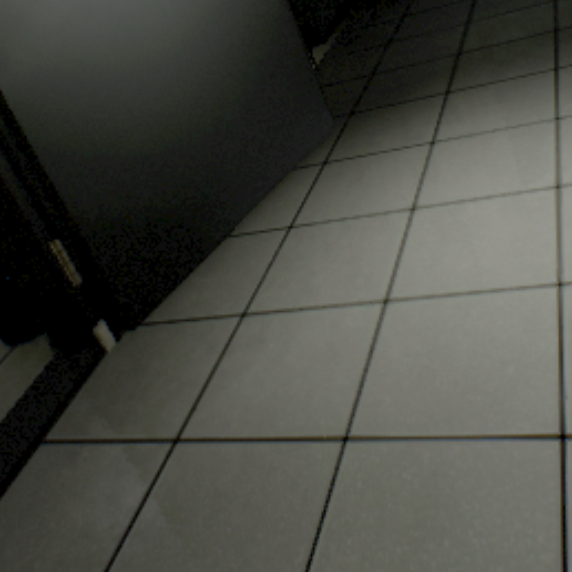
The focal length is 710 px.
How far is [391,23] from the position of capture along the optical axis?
4528mm

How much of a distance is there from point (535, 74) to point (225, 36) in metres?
1.42

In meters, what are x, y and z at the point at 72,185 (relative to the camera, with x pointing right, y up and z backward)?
(-0.69, 0.34, -2.28)

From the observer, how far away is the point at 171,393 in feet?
7.36

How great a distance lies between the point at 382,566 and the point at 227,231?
156 cm

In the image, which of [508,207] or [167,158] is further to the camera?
[167,158]

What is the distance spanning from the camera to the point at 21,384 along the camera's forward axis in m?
2.61

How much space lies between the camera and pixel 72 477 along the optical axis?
83.5 inches

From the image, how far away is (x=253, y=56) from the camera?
9.42 ft

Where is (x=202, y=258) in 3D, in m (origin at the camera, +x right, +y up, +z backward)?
(-0.32, 0.13, -2.76)

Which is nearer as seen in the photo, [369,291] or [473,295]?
[473,295]

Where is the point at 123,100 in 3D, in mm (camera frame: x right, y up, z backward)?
(-568, 654, -2393)

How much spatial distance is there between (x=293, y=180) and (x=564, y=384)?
1675 mm

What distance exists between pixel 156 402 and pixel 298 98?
153 cm

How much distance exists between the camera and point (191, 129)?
8.69 ft

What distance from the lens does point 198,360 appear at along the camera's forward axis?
232 centimetres

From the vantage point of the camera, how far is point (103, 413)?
2298 mm

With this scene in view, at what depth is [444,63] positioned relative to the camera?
11.7ft

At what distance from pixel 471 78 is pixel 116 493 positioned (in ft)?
7.82

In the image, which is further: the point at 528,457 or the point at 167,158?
the point at 167,158

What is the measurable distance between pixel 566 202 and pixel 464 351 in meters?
0.68

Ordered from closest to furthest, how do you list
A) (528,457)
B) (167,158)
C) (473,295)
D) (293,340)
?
(528,457), (473,295), (293,340), (167,158)

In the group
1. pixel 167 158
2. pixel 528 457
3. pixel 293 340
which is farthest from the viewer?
pixel 167 158
